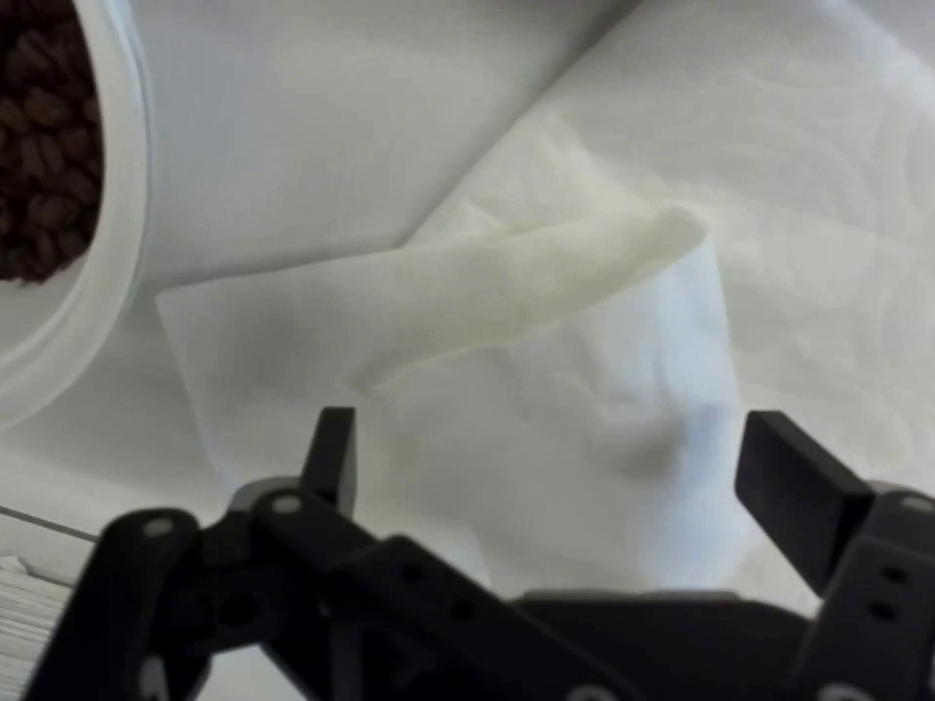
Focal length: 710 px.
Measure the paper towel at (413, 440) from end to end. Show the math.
True size ≈ 13.9 cm
Opposite edges: (222, 474), (733, 385)
Size in pixels = √((733 − 222)² + (474 − 385)²) = 519 px
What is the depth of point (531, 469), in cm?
17.0
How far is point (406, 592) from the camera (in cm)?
8.7
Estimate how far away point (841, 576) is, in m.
0.091
